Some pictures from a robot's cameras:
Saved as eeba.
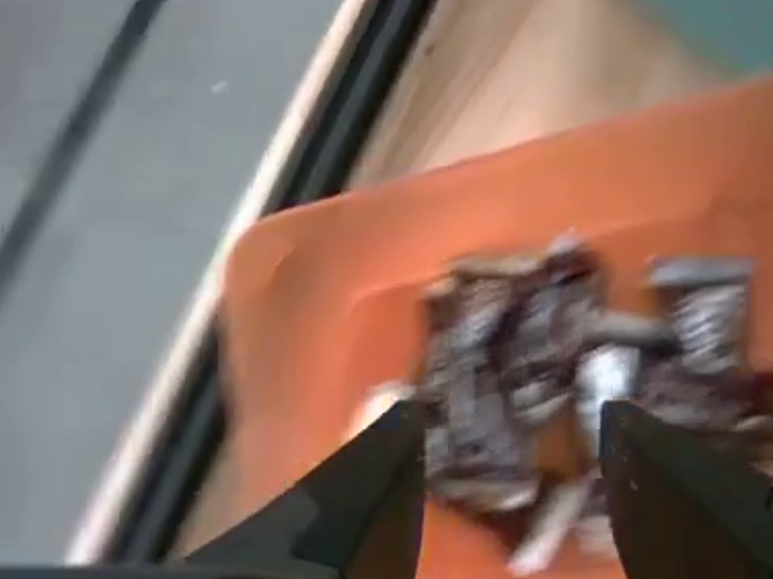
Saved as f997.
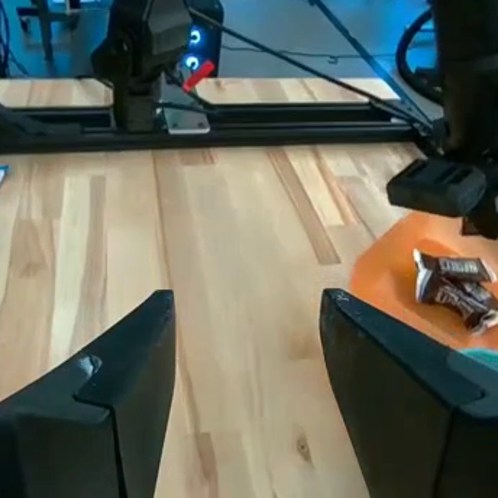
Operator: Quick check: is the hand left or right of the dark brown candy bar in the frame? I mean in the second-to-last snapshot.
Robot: Left.
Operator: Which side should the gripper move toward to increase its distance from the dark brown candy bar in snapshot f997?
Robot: Left.
